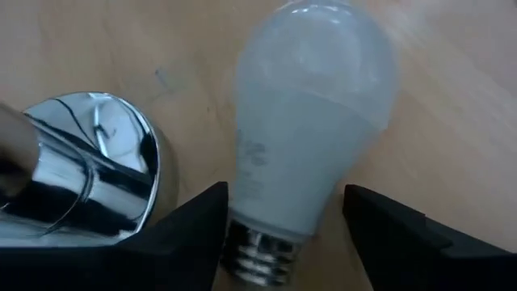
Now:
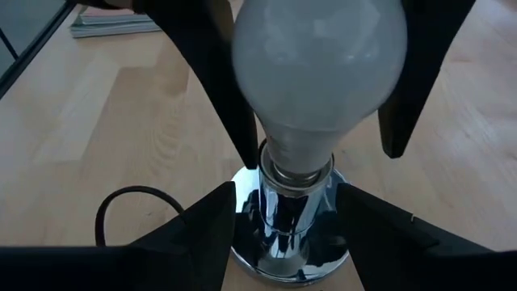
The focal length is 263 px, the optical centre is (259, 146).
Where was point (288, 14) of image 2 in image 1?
moved
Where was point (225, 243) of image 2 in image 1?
on the gripper
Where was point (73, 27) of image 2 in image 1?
out of view
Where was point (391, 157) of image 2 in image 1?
moved
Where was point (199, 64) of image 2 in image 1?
moved
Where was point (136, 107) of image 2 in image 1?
out of view
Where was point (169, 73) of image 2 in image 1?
out of view
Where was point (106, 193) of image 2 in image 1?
out of view
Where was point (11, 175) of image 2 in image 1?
out of view
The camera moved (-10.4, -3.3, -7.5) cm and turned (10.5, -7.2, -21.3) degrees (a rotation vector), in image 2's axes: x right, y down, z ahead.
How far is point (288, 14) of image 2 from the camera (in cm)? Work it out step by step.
Same point in image 1: it moved, so can't triangulate
Depth by eye ≈ 6.5 cm
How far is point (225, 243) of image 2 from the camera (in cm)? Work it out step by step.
Same point in image 1: it moves with the camera, so can't triangulate
Depth by eye ≈ 8.8 cm
